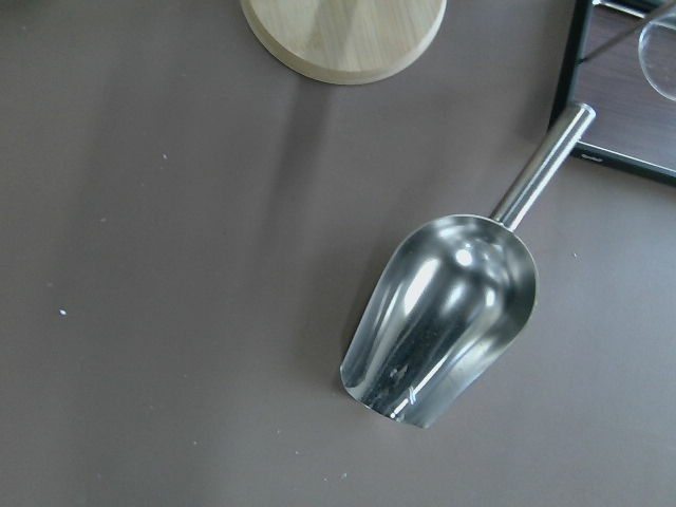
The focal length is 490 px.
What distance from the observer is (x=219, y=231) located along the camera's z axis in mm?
327

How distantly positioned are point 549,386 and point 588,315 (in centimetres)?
5.9

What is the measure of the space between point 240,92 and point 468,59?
0.167 meters

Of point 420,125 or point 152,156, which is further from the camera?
point 420,125

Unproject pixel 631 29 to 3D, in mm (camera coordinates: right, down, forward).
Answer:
(221, -169, 368)

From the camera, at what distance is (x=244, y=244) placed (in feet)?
1.077

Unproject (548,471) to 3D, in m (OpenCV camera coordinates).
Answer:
(0.149, 0.156, 0.346)

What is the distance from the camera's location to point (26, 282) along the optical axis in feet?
1.014

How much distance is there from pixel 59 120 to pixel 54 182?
4.1 cm

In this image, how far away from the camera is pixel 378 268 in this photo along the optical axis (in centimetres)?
33.9

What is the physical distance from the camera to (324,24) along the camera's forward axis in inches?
13.19

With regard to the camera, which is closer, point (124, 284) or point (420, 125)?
point (124, 284)

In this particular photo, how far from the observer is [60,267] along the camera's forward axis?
0.312 metres

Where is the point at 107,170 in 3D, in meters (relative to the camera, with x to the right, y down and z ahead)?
(-0.152, -0.053, 0.320)

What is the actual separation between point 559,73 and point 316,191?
0.676ft

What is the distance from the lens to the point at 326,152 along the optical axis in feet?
1.114

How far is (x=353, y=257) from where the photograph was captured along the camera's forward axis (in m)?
0.338

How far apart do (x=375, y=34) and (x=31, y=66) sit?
230mm

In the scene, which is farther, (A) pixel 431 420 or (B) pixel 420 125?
(B) pixel 420 125

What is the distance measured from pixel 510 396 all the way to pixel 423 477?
84 millimetres

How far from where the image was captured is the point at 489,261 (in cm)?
31.9
